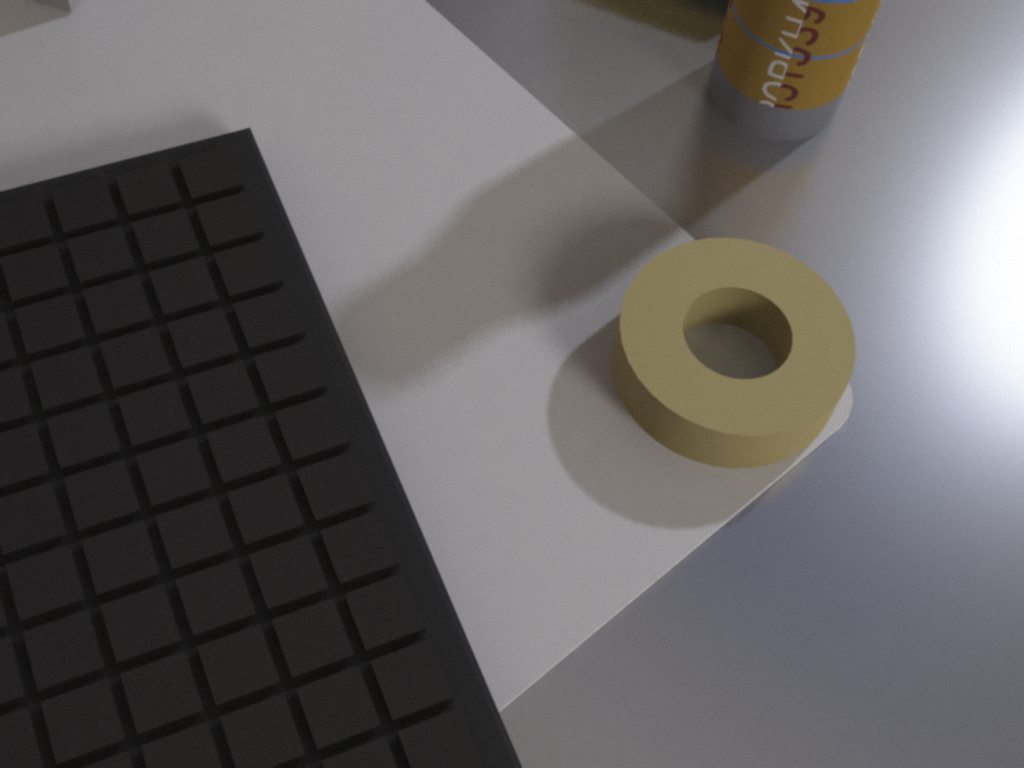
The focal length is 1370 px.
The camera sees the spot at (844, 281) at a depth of 434 mm.
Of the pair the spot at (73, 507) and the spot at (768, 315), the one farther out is the spot at (768, 315).
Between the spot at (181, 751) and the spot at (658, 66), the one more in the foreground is the spot at (181, 751).
